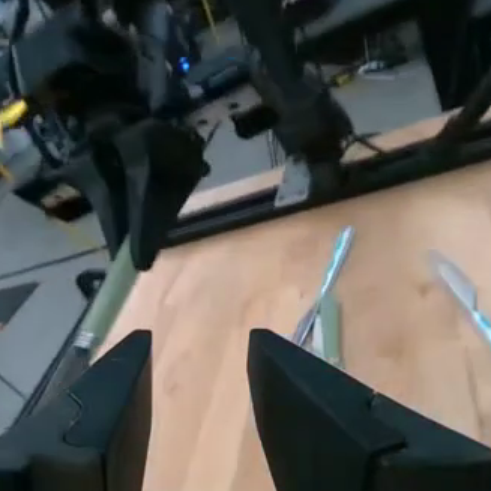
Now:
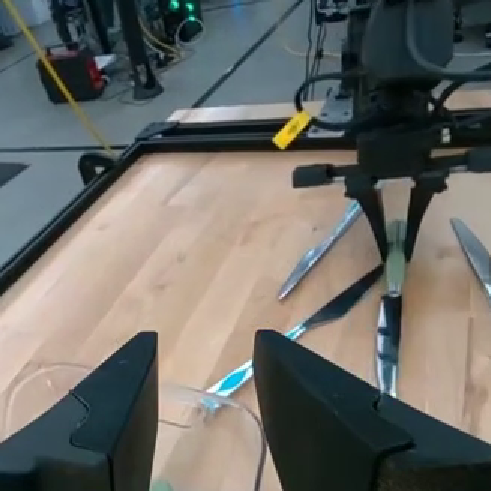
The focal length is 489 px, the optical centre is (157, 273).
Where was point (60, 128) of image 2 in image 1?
[60, 240]
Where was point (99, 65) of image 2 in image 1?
hidden
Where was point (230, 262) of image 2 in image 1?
[232, 347]
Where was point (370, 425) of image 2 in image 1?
on the gripper
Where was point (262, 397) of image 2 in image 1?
on the gripper
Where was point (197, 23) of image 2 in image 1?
hidden
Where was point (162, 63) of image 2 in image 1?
hidden
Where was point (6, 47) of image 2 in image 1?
out of view
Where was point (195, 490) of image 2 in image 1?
out of view
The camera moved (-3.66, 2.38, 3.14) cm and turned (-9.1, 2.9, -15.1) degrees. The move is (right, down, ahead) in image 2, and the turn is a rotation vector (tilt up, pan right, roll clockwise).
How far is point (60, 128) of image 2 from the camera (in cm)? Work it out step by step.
In image 1: (60, 240)
Lens distortion: small
With the camera's turn undone = (60, 240) rotated by (9.1, -2.9, 15.1) degrees = (54, 132)
Disparity in x = 54 - 60 = -6 px, too small to triangulate
Estimated depth ≈ 397.8 cm
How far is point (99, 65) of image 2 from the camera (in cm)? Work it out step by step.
In image 1: hidden, so can't triangulate
Estimated depth ≈ 468.6 cm
